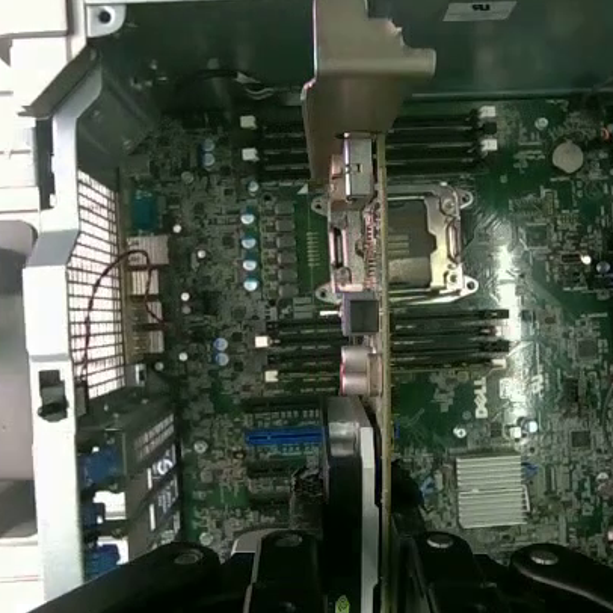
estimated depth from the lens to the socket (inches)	15.0
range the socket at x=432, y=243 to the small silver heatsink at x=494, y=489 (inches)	6.5
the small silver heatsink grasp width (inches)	1.8
